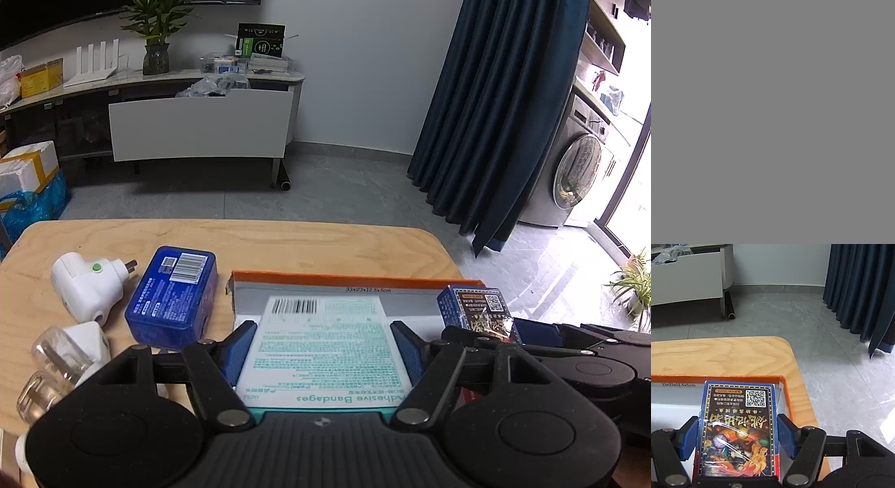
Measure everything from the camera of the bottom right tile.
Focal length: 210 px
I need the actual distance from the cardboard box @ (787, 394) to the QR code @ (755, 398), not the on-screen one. About 6.9 cm.
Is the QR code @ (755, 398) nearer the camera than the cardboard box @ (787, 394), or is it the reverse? The QR code.
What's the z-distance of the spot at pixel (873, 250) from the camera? About 83.4 cm.
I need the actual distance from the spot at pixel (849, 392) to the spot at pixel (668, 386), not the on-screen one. About 74.5 cm.
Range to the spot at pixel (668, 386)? About 20.8 cm.
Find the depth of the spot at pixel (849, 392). About 81.0 cm.
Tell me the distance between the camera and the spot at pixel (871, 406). About 76.2 cm.
